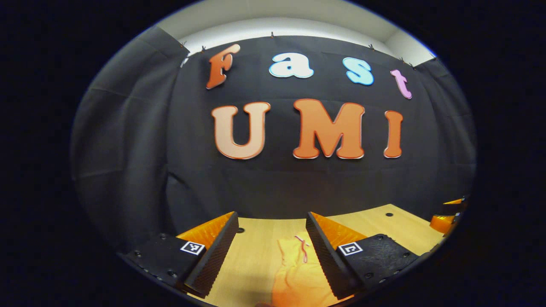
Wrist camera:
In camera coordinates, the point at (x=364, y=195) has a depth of 60.4 centimeters.
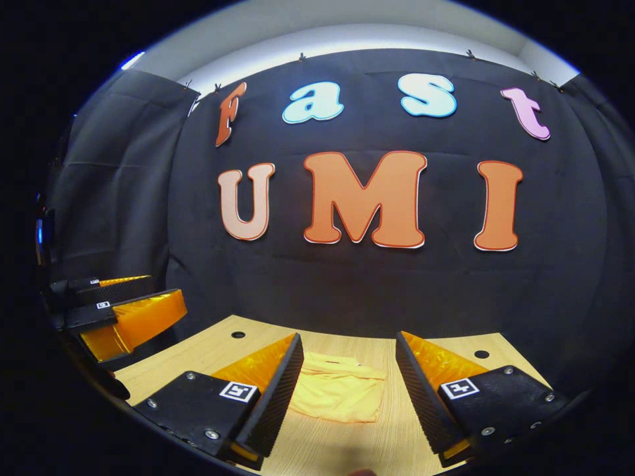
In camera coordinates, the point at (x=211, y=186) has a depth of 78.2 centimeters.
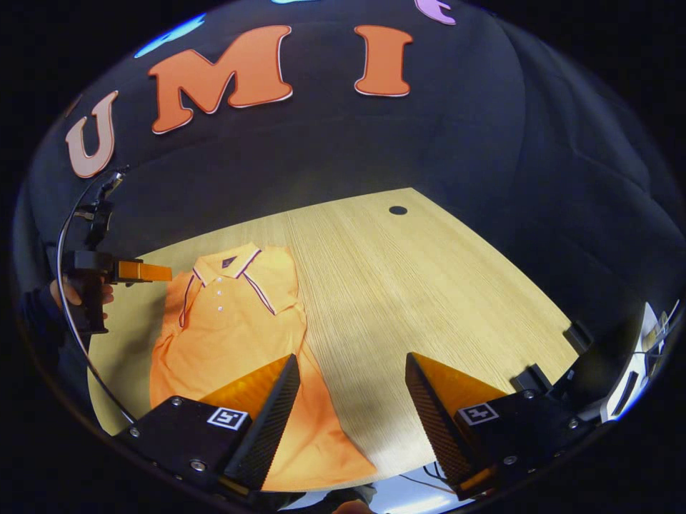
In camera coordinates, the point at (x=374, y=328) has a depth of 34.2 centimeters.
